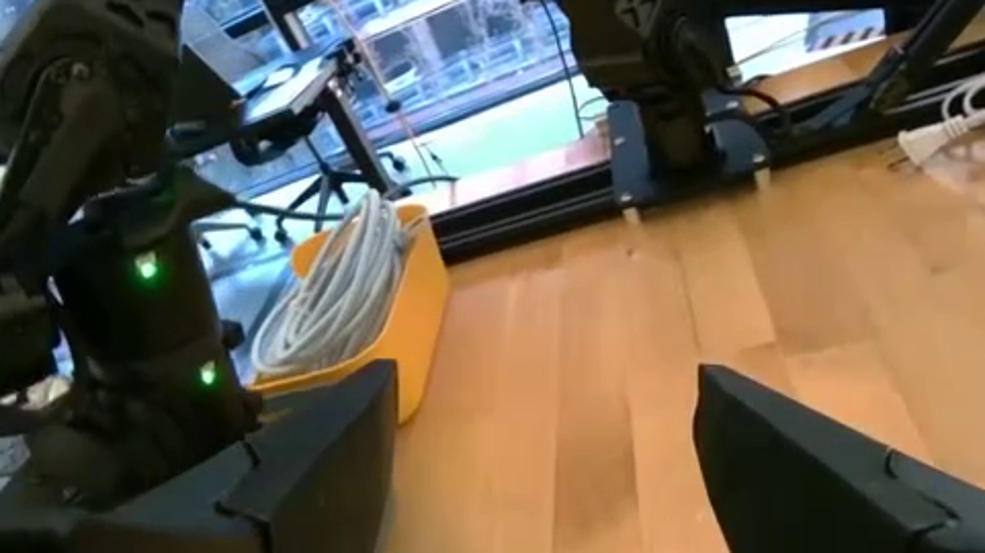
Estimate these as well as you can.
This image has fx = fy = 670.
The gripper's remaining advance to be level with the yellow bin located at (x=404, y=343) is 32.3 centimeters.
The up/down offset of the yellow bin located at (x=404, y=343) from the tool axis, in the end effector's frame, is 14.8 centimeters down.
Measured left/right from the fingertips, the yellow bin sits 6.5 centimeters to the left.
